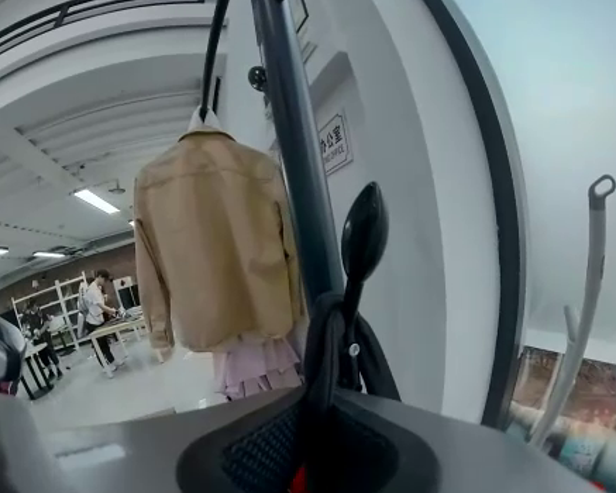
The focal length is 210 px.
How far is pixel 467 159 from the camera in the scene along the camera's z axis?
11.99 inches

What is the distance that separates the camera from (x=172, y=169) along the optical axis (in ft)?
2.074

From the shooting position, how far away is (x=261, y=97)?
2.258 feet

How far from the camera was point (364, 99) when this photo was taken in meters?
0.327

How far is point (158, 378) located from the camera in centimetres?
309.5

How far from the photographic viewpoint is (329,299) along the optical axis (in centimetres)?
10.9

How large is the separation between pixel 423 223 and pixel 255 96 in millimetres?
803

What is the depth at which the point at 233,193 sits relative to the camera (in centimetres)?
67.4

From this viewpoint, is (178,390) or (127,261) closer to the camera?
(178,390)

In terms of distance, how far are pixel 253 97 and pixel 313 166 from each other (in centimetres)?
89.0

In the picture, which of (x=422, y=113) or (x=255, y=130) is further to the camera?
(x=255, y=130)

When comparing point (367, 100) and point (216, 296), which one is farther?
point (216, 296)

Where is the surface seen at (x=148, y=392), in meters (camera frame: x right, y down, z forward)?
(-2.996, 2.520, 2.841)

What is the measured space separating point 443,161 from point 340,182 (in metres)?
0.237

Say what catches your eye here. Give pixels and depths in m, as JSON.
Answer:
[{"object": "coat rack", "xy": [298, 168], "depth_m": 0.123}]

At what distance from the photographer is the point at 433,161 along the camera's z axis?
0.255 metres

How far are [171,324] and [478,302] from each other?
0.825 metres

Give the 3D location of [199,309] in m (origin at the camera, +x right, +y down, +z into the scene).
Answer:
(-0.341, 0.186, 0.609)
